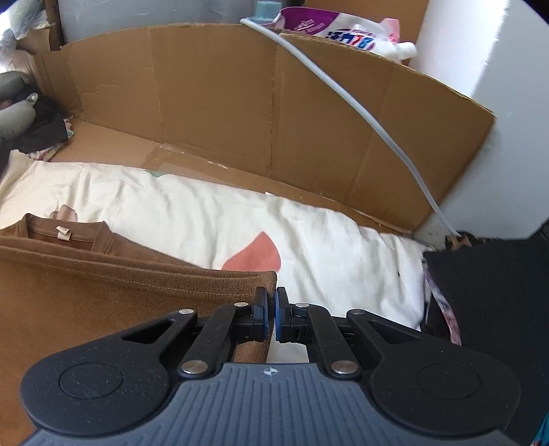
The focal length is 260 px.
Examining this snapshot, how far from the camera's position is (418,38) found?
346 mm

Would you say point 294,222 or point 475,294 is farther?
point 294,222

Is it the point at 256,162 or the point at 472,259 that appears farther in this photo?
the point at 256,162

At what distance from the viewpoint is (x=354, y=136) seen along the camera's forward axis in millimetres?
251

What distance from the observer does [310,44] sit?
184mm

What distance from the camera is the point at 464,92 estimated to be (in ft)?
0.58

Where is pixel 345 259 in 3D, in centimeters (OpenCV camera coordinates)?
(7.9, 2.8, 27.2)

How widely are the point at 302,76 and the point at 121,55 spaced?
29.6 centimetres

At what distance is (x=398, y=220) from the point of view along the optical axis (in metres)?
0.32

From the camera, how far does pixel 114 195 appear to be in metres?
0.30

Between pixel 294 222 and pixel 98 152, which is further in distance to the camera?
pixel 98 152

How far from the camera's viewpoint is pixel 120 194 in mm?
306

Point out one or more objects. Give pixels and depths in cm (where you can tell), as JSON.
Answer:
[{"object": "brown shirt", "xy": [85, 294]}, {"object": "white sheet", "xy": [192, 213], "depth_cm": 29.9}]

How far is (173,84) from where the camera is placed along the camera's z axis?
28.7 centimetres

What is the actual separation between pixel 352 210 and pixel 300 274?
0.433 feet

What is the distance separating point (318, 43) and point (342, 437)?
258 millimetres

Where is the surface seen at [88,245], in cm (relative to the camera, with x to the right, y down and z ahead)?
(-23.3, 1.4, 25.7)

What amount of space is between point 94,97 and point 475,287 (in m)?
0.67
